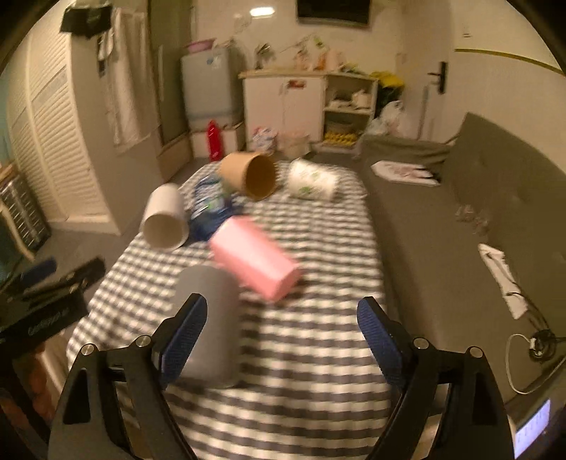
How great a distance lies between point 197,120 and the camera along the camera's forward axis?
68.54 inches

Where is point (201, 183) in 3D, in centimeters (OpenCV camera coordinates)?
(-13.1, -8.8, 32.8)

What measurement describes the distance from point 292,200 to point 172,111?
1.818 metres

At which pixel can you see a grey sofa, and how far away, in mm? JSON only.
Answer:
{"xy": [460, 230], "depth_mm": 636}

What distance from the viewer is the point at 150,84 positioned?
1.033 metres

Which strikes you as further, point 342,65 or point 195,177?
point 342,65

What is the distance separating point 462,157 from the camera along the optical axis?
767 mm

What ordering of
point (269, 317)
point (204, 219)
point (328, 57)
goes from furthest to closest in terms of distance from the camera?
point (328, 57)
point (204, 219)
point (269, 317)

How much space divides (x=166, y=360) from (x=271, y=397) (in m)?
0.145

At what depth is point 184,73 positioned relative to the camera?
139.9cm

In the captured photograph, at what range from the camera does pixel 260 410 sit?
0.490 feet

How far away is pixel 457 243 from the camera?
58.4 cm

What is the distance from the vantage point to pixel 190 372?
13.5 cm

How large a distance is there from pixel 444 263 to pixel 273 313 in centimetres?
58.5

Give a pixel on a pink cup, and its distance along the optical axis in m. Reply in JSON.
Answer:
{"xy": [256, 260], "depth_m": 0.223}

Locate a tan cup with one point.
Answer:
(249, 175)

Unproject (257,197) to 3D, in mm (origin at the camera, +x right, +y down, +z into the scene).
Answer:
(-48, -76, 403)

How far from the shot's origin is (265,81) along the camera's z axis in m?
1.563

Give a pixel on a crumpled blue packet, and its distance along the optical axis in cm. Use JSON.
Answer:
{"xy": [208, 209], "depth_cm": 27.0}

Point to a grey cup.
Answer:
(211, 320)

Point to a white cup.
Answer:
(165, 219)

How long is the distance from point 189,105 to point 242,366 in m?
2.157

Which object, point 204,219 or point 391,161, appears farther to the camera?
point 391,161
